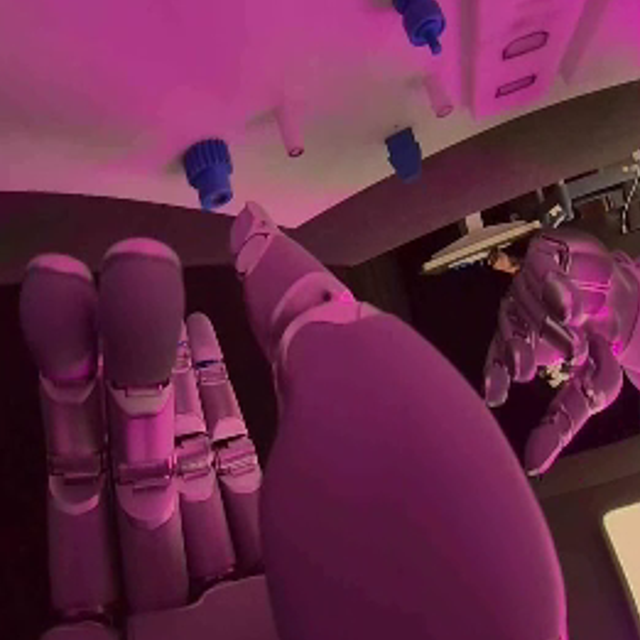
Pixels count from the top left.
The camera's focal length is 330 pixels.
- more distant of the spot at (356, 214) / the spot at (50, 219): The spot at (356, 214).
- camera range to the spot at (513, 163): 0.336 m.
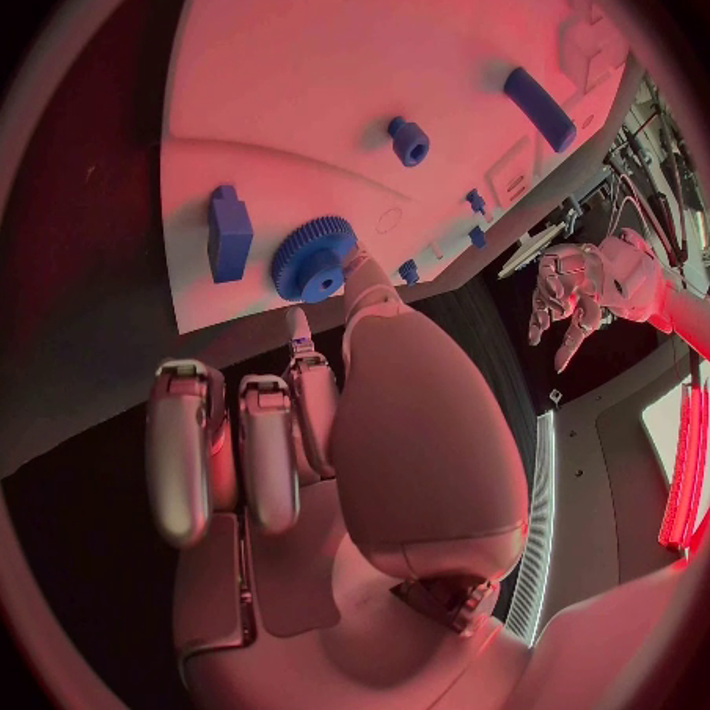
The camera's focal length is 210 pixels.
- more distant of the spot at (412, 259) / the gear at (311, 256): The spot at (412, 259).
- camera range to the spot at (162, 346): 0.117 m.
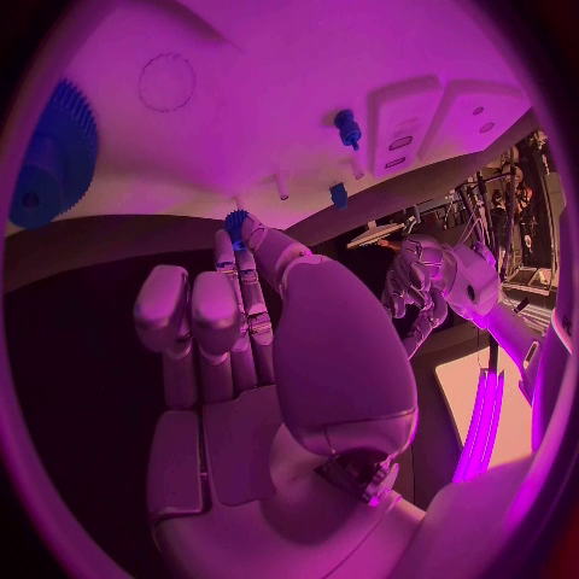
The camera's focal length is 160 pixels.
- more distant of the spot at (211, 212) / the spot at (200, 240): The spot at (200, 240).
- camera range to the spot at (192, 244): 0.206 m.
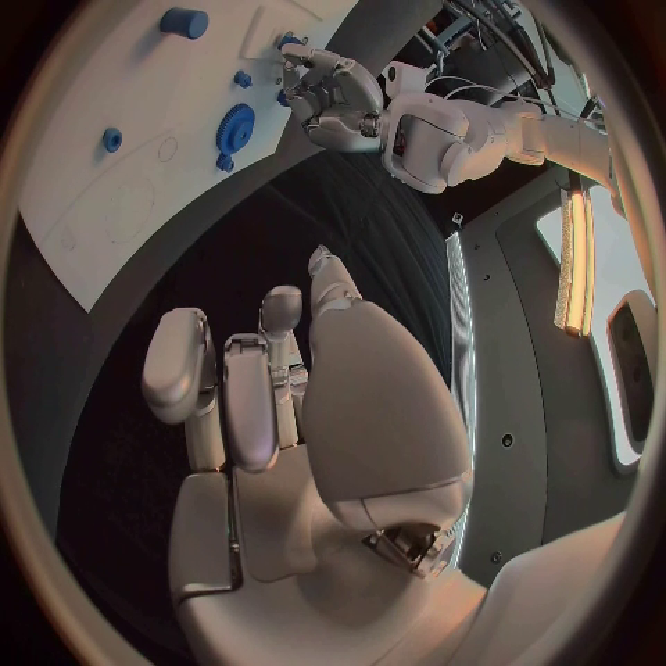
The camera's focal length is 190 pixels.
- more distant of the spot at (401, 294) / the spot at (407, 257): The spot at (407, 257).
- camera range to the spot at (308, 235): 0.691 m.
